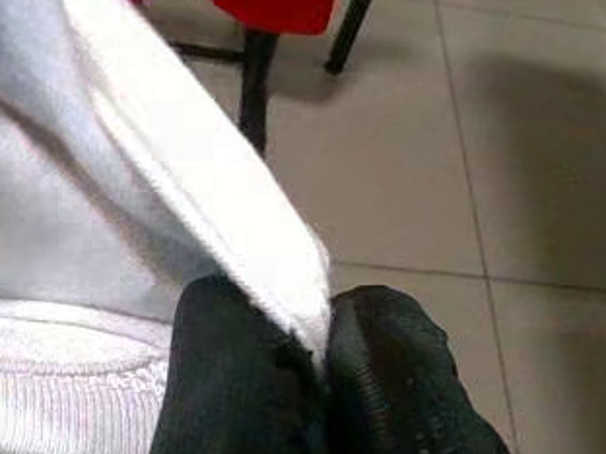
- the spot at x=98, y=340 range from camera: 10.2 cm
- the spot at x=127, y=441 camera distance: 9.6 cm
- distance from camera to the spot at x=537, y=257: 101.5 cm
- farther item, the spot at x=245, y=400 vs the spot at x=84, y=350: the spot at x=84, y=350
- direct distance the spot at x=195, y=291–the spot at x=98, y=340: 2.8 cm
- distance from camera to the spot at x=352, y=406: 6.9 cm
